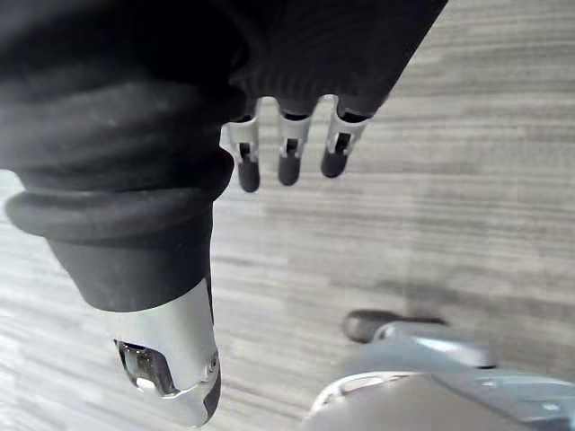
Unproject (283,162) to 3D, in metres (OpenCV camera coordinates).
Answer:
(0.002, -0.043, 0.185)

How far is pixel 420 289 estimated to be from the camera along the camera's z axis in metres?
0.532

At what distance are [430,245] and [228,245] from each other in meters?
0.450

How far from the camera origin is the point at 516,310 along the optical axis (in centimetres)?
48.4

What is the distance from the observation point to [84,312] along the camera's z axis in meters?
0.825

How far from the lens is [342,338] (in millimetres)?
566

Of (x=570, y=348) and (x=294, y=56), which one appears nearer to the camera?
(x=294, y=56)

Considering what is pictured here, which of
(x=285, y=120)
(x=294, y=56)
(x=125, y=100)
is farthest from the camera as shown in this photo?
(x=285, y=120)

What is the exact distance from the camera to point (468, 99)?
560 mm

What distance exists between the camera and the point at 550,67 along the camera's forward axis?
0.527 meters

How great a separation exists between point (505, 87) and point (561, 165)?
0.186 metres

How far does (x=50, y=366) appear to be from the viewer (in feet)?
2.742

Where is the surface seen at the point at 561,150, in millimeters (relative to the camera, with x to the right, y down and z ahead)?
(526, -140, 500)

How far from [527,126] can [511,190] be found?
134 millimetres

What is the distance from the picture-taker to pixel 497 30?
562mm

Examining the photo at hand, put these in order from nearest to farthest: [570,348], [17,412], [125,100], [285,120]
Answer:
[125,100]
[285,120]
[570,348]
[17,412]

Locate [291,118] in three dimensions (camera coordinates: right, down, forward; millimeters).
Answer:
(6, -51, 131)

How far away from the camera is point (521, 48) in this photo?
0.546 meters

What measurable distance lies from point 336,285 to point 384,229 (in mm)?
156

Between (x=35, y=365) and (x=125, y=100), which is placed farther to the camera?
(x=35, y=365)

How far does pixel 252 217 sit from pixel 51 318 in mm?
754

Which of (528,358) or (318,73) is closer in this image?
(318,73)
